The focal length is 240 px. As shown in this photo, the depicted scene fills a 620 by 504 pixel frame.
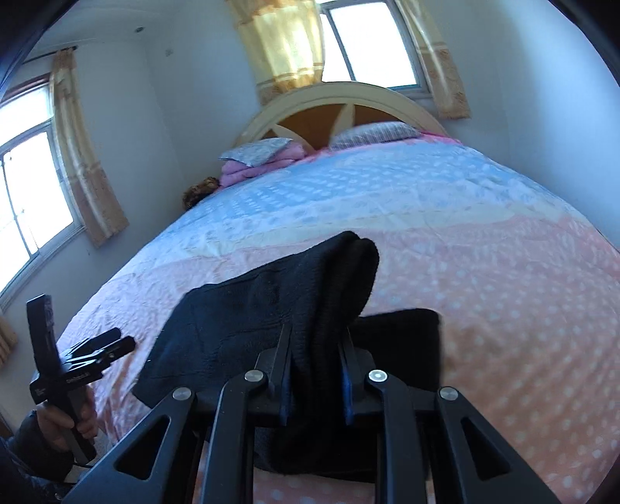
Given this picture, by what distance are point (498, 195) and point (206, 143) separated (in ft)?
7.333

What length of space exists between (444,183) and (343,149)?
1009 millimetres

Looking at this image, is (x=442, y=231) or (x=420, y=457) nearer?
(x=420, y=457)

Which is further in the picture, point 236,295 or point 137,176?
point 137,176

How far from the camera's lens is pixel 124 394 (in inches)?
8.78

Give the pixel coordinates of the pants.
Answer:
[240, 310]

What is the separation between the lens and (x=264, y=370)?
83 millimetres

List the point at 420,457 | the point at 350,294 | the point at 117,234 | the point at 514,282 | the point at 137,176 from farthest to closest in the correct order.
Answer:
1. the point at 137,176
2. the point at 117,234
3. the point at 514,282
4. the point at 350,294
5. the point at 420,457

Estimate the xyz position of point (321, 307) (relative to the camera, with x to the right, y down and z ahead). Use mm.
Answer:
(4, 19, 112)

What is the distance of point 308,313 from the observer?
10.9 cm

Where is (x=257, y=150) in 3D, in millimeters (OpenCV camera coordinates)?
(-344, -737, 1362)

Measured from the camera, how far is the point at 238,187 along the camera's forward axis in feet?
4.277

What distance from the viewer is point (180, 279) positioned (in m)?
0.484

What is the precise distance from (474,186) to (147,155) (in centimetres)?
236.3

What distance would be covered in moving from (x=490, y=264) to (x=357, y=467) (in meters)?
0.260

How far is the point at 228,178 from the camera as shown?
1468 millimetres

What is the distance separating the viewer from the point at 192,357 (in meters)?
0.182

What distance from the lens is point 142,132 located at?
1.530 m
